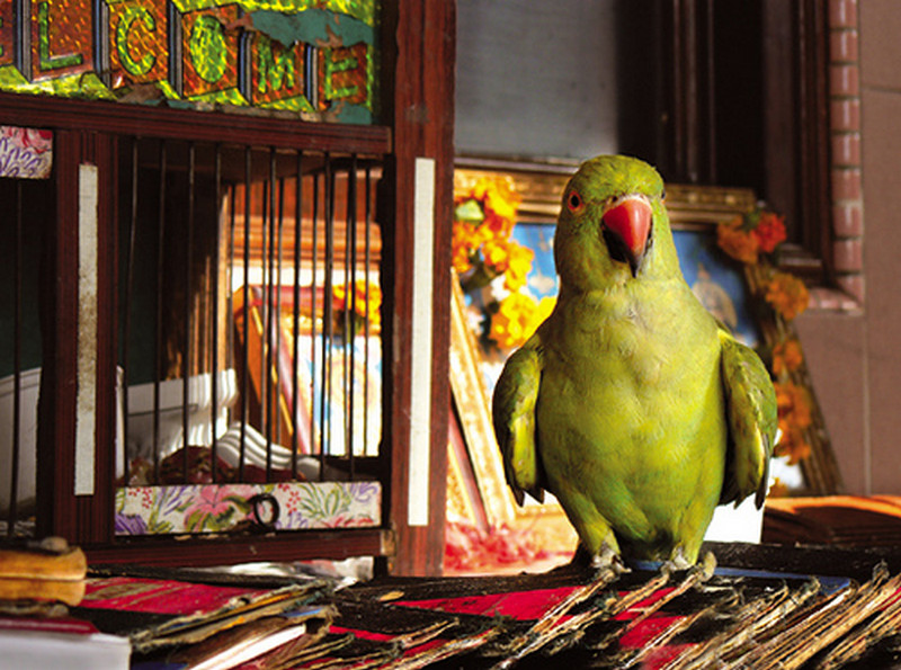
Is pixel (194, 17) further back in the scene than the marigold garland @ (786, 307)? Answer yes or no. no
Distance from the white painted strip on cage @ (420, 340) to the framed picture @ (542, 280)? 9.3 in
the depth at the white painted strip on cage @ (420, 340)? 29.2 in
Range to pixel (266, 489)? 28.1 in
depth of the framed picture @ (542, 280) 38.1 in
